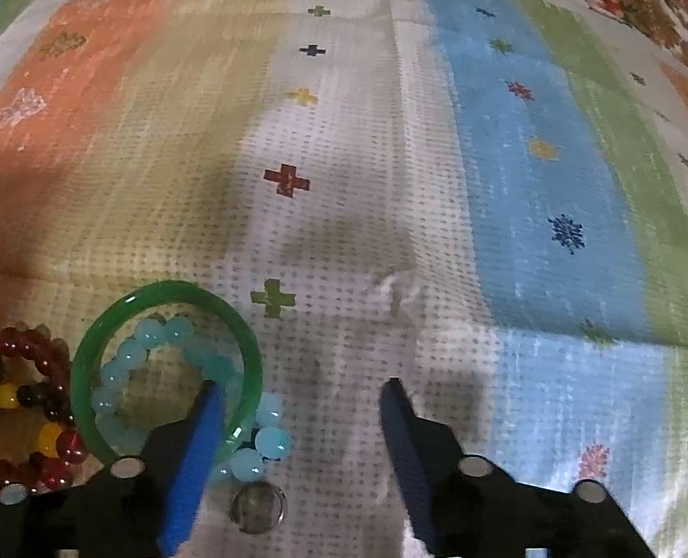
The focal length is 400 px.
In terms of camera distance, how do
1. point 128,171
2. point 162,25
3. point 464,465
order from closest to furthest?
point 464,465, point 128,171, point 162,25

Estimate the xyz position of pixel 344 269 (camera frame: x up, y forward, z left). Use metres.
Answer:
(0.004, 0.150, 0.000)

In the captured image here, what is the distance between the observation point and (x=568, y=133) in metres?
0.222

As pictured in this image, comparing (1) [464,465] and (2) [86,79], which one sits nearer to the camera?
(1) [464,465]

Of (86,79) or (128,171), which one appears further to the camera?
(86,79)

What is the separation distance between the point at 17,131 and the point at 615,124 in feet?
1.358

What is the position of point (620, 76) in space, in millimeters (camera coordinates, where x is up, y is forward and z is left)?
(199, 289, -274)

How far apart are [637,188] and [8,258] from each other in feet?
1.198

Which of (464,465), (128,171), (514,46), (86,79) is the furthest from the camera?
(514,46)

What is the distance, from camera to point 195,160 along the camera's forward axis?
17.2cm

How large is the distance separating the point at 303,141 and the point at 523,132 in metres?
0.131

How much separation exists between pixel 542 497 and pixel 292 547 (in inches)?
3.37

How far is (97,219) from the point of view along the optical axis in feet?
0.504

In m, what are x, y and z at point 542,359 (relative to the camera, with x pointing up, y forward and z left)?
(-0.031, 0.146, -0.080)

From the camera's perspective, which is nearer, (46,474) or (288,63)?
(46,474)

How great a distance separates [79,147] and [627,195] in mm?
323

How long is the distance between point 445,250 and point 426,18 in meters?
0.210

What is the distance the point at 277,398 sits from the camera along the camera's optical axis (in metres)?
0.132

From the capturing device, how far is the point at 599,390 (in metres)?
0.147

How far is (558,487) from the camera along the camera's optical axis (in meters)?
0.130

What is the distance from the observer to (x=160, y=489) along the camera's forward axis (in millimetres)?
66

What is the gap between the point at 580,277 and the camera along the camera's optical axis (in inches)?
6.83

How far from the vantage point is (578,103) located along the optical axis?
0.243 metres
